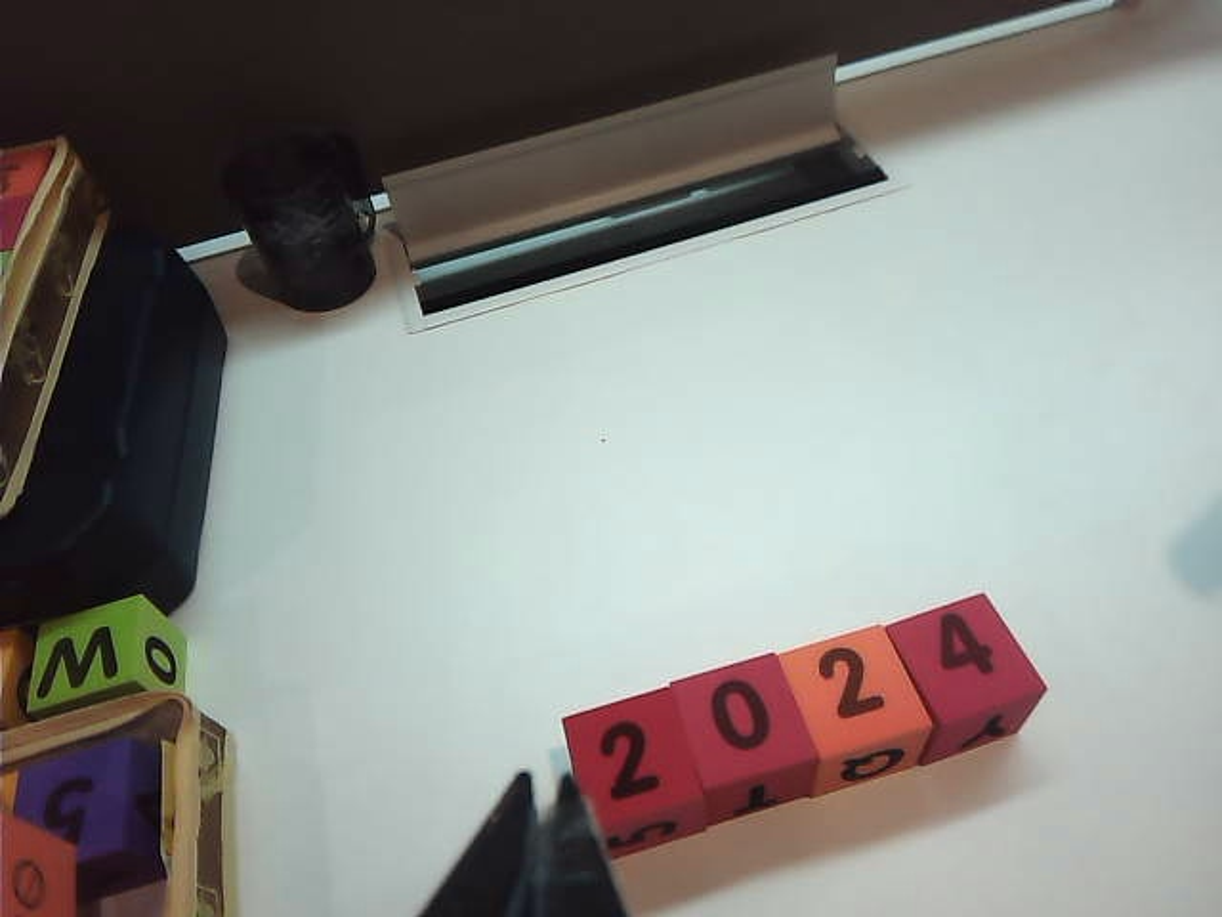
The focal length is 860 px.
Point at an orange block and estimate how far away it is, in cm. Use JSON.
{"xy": [867, 721], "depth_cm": 37.0}
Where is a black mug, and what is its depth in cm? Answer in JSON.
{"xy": [298, 190], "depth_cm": 59.4}
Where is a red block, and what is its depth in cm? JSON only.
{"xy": [749, 736], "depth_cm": 37.1}
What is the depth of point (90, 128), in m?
0.579
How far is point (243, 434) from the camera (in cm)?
58.6
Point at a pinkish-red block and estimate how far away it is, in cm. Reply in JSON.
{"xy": [978, 682], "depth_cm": 37.6}
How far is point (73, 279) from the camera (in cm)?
53.7
